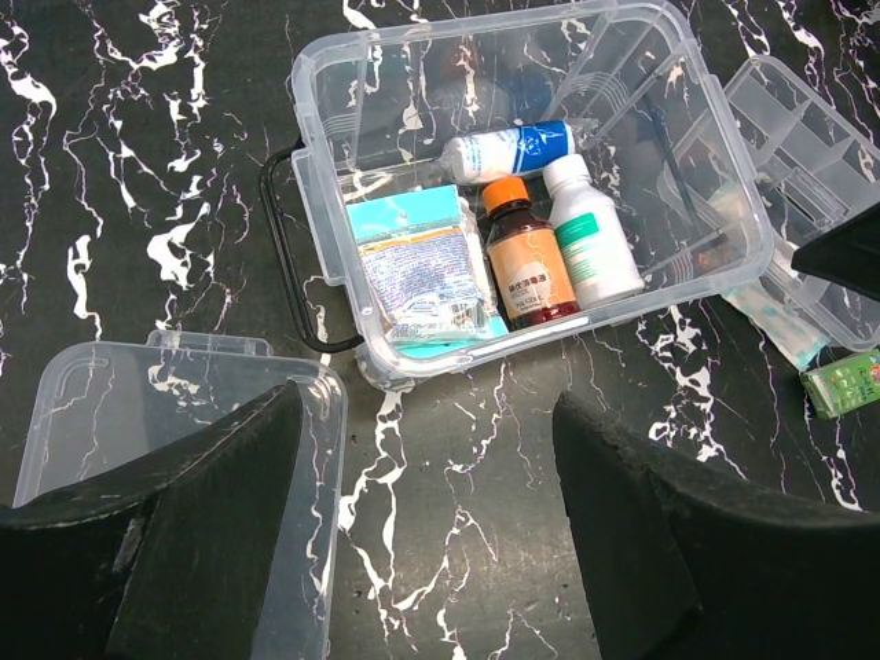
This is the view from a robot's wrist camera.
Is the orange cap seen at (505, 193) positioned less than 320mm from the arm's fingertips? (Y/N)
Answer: Y
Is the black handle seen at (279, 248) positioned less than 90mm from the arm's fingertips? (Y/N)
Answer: N
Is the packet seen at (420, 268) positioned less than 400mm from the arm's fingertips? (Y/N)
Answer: Y
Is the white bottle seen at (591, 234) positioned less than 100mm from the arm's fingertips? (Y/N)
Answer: N
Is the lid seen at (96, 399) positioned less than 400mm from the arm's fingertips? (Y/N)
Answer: Y
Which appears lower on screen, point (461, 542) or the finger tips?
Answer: point (461, 542)
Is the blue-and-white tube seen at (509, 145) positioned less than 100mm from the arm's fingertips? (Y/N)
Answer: N
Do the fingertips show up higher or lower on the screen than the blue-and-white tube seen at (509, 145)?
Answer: lower
